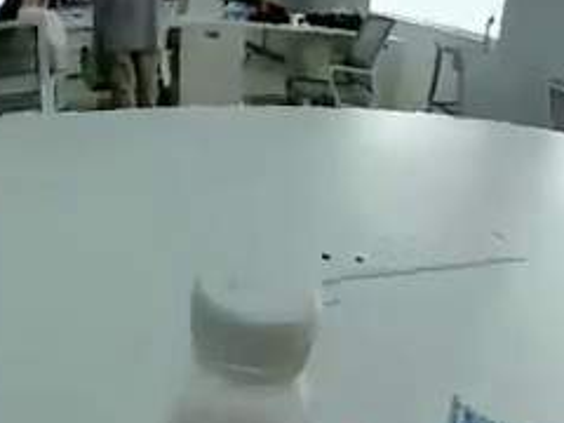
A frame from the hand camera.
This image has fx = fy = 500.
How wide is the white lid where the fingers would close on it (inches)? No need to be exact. 1 in
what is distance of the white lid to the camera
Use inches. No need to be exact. 4 in
